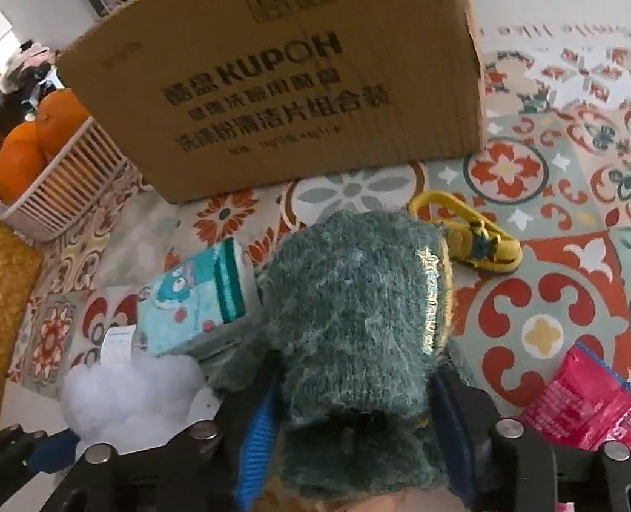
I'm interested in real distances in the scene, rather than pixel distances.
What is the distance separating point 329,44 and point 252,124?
68mm

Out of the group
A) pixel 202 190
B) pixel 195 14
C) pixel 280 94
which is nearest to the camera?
pixel 195 14

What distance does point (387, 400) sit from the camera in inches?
3.48

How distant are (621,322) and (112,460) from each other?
18.9cm

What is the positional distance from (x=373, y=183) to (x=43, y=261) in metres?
0.389

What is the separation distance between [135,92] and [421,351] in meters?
0.200

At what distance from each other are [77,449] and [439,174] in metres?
0.246

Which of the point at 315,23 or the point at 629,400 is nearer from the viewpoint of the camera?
the point at 629,400

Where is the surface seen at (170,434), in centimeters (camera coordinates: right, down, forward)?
(-6.1, 7.2, 13.3)

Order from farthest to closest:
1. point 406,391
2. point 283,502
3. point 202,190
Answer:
1. point 202,190
2. point 283,502
3. point 406,391

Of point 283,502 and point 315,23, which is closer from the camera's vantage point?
point 283,502

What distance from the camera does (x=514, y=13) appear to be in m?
0.281

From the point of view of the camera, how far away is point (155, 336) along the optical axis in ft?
0.598

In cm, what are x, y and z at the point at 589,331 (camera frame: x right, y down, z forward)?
(11.7, 3.3, 12.7)

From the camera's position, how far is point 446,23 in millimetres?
130

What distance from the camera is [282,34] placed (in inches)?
5.85

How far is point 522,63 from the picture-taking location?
0.234m

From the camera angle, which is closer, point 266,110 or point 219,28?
point 219,28

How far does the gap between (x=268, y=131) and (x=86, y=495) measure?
0.192 m

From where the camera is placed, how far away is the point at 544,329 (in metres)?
0.137

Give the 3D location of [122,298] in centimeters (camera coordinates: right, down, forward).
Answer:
(-14.8, 3.1, 25.6)

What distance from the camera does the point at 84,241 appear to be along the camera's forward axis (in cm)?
33.1

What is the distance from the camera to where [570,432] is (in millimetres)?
92
